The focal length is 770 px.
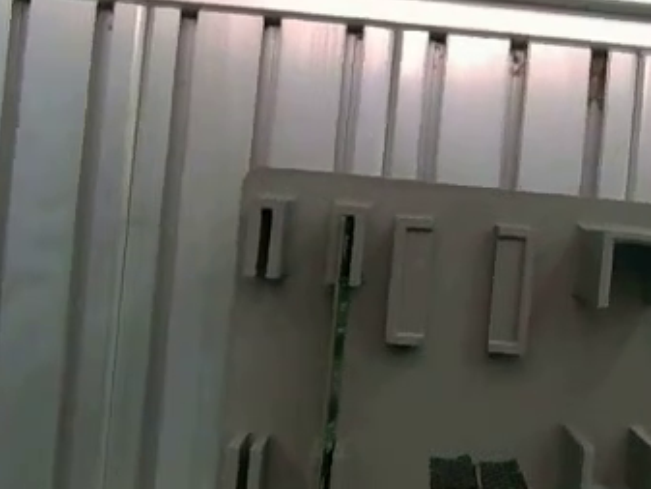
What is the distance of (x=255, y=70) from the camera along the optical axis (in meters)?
0.370

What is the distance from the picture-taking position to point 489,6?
1.174 ft

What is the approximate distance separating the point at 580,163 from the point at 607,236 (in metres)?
0.056

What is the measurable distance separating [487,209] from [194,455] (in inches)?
7.14

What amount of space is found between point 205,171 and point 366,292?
0.315 ft

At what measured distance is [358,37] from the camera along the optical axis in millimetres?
371

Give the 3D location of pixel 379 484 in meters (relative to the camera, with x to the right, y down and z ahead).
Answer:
(0.026, 0.112, 0.365)

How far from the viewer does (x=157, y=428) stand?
0.382m

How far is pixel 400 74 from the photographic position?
0.363m

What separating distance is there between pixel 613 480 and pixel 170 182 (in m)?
0.253

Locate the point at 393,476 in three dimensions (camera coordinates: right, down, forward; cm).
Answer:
(3.2, 10.8, 36.4)

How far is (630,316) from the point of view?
35.2cm

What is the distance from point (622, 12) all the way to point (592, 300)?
0.146 m

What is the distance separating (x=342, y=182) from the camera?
360 millimetres

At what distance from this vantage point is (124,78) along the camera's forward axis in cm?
37.6

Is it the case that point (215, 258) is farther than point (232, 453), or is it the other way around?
point (215, 258)

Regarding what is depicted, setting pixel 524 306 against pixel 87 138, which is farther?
pixel 87 138

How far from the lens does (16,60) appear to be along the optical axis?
1.260ft

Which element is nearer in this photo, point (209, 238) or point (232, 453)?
point (232, 453)

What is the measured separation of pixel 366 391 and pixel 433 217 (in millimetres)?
87

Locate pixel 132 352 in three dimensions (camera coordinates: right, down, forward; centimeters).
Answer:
(-9.0, 5.1, 38.1)
